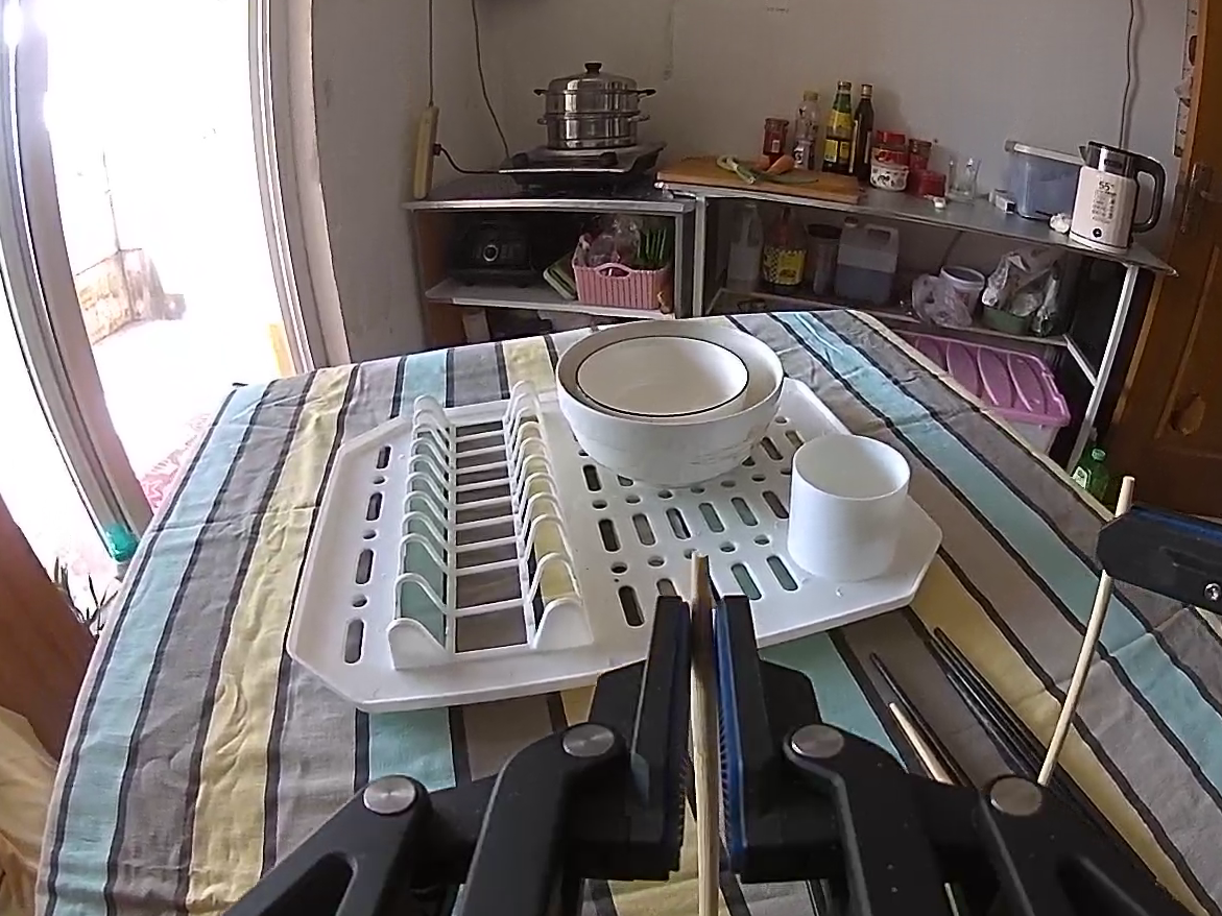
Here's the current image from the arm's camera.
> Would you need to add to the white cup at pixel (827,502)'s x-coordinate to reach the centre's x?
no
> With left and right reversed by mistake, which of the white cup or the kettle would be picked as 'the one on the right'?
the white cup
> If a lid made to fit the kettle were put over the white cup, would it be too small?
no
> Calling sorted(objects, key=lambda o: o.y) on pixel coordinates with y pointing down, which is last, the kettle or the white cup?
the white cup
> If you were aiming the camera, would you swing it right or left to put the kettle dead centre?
right
